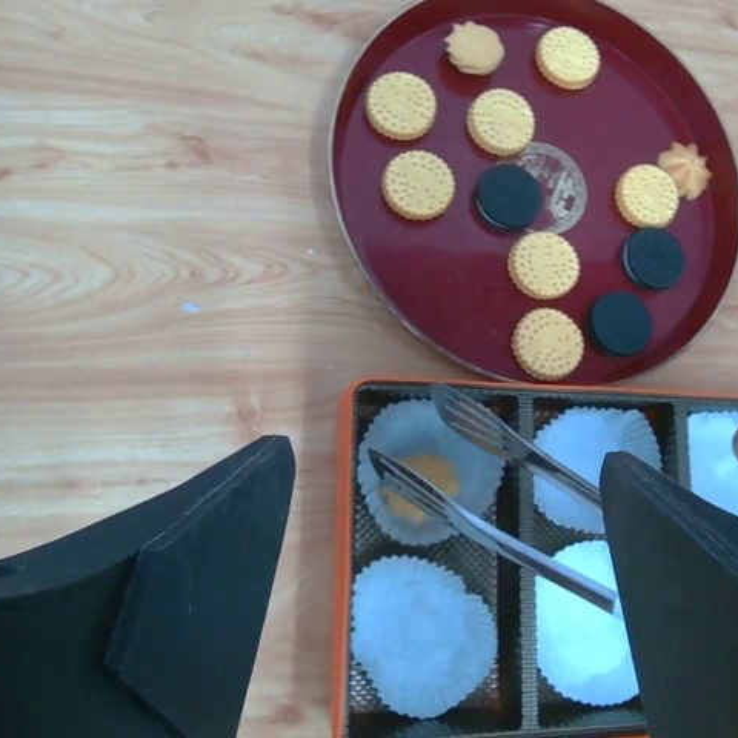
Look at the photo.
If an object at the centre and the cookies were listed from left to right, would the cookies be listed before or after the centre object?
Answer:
After
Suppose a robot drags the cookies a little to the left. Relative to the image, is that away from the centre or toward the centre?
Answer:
Toward the centre
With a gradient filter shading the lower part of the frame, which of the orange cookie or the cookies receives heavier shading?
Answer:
The orange cookie
